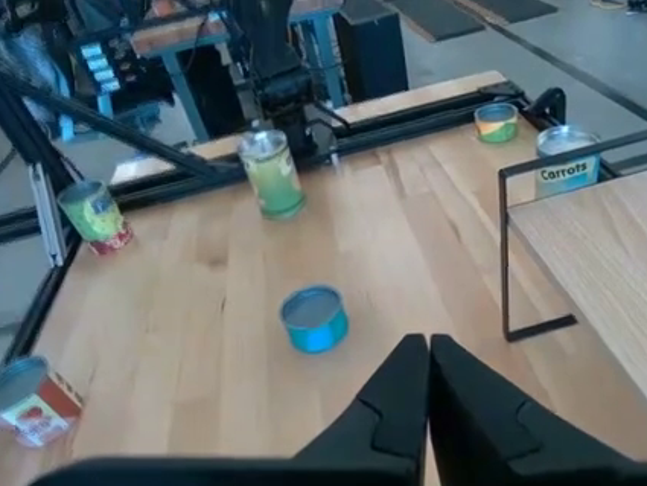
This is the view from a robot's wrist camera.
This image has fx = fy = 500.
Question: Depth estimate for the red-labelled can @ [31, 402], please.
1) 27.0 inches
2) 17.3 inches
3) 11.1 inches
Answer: 2

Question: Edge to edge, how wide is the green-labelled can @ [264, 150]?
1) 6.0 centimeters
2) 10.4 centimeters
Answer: 1

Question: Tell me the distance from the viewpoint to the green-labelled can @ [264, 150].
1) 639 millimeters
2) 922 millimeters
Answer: 1

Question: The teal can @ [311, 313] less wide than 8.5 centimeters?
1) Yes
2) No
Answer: 1

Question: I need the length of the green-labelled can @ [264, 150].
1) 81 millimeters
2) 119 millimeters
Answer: 2

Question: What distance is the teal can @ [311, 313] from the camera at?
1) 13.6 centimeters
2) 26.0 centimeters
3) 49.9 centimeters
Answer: 3

